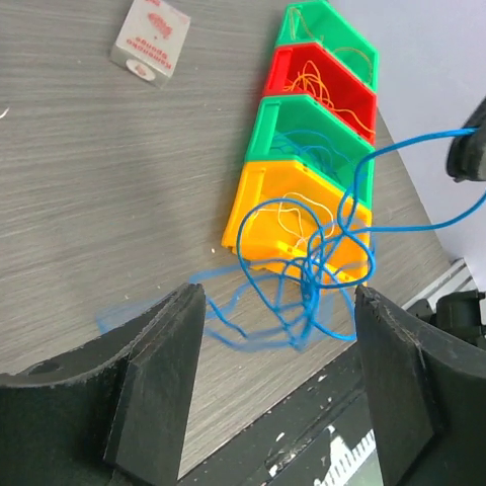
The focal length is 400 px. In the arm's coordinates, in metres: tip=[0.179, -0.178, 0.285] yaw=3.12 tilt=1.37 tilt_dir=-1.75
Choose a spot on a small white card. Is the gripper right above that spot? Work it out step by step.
Small white card: at (151, 41)
Going straight down, the gripper lands at: (90, 372)
Gap right in the image ≈ -0.014 m, ignoring height (the point only appears right of the landing spot because of the viewpoint)
Gap up in the image ≈ 0.372 m
Image right, in the arm's axes = (cos(yaw), sin(yaw)) = (cos(3.12), sin(3.12)) = (-1.000, 0.022)
Image up, in the arm's axes = (-sin(yaw), cos(yaw)) = (-0.022, -1.000)
Move = gap right × image right + gap up × image up = -0.014 × (-1.000, 0.022) + 0.372 × (-0.022, -1.000) = (0.006, -0.372) m
Target = tip + move = (0.179, -0.178) + (0.006, -0.372) = (0.185, -0.550) m
Length of the move = √(0.006² + (-0.372)²) = 0.372 m
Lined up (within 0.02 m)? 0.372 ≥ 0.02, so no
